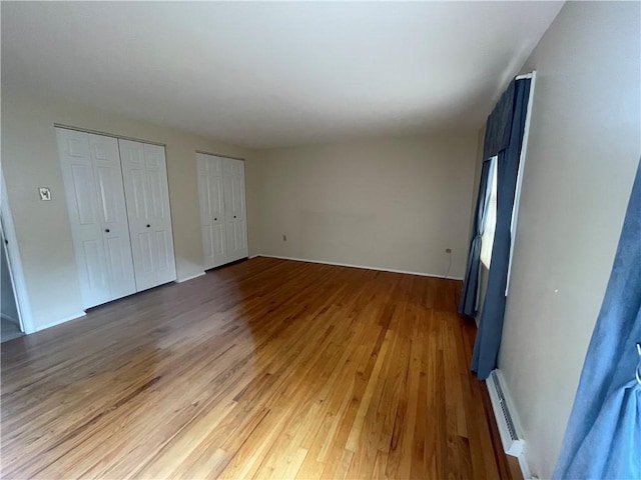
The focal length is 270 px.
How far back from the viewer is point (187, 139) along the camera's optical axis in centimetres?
412

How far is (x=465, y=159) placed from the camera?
4.11 meters

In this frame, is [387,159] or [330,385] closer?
[330,385]

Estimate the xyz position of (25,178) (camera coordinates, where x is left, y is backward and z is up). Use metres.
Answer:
(2.84, -2.57, 0.59)

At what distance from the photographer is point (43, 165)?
8.81ft

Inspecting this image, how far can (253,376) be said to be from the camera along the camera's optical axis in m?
2.05

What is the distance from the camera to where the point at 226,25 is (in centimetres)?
146

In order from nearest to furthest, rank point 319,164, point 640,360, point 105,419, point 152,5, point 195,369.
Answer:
point 640,360
point 152,5
point 105,419
point 195,369
point 319,164

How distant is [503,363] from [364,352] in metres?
1.03

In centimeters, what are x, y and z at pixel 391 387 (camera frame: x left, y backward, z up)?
(-51, -194, -108)

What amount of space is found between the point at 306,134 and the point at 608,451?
4241 mm

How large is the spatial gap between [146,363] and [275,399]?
1.19 m

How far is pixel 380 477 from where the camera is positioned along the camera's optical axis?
1332 mm

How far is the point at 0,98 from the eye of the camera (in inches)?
92.4

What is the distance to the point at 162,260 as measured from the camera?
3.97 metres

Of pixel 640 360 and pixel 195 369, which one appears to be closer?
pixel 640 360

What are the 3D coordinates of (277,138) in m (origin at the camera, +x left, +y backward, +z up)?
(0.71, -4.45, 1.70)

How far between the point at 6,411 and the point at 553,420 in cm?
308

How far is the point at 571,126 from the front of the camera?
1157mm

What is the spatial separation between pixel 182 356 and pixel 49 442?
0.87 metres

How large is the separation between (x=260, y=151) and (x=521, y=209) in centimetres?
494

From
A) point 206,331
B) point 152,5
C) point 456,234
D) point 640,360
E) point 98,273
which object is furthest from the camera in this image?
point 456,234

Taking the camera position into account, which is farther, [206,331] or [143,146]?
[143,146]
